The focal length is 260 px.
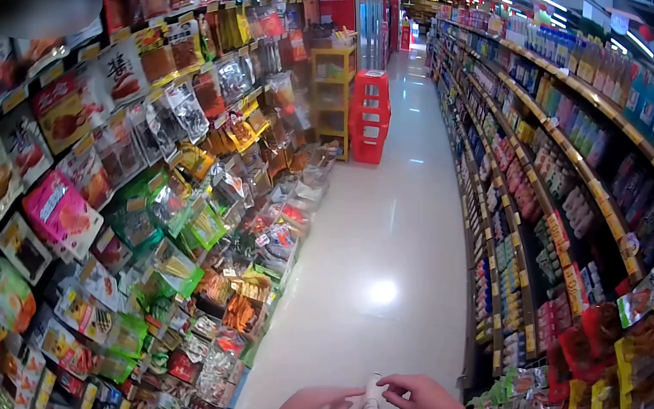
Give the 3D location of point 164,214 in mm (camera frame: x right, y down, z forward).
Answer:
(-700, 38, 986)

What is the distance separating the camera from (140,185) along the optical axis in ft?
3.19

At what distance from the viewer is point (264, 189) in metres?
2.06

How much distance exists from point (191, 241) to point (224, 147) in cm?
58.0

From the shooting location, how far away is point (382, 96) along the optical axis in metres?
2.52

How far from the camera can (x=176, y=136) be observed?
1.05 m

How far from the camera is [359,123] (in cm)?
277.4

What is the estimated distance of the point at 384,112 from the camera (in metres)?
2.56

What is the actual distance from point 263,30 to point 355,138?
5.153 feet

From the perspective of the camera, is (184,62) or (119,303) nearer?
(119,303)

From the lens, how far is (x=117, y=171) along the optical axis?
2.665 ft

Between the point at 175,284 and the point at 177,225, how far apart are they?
1.030 feet

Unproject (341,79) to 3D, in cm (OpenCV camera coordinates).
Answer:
(14.8, -126.4, 244.6)

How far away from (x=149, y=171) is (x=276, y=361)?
1.71 m

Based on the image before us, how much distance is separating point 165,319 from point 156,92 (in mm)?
1021

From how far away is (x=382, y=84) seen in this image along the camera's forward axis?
2.45m

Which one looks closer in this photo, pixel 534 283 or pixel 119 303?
pixel 119 303

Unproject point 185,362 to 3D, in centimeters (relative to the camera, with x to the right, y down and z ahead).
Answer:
(-84.7, 92.8, 119.4)

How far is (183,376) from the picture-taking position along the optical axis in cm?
112.6

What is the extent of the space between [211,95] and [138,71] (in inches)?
18.24
